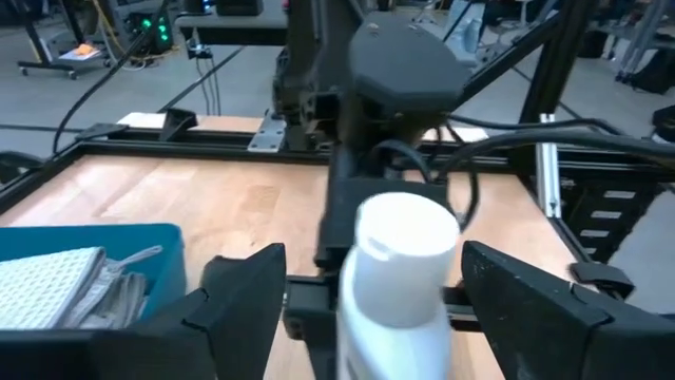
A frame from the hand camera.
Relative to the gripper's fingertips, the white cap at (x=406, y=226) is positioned 0.3 inches right, 0.6 inches up and 0.5 inches back.
